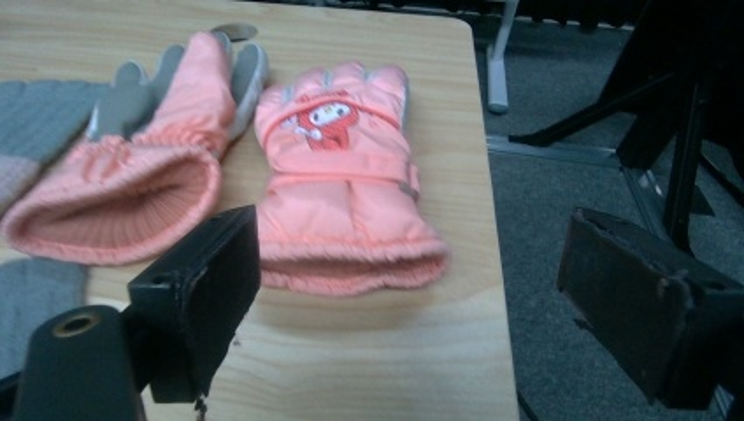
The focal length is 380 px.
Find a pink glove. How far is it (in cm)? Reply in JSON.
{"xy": [350, 242], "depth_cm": 16.5}
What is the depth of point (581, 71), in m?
1.61
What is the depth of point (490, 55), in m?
1.59
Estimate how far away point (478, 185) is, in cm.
25.4
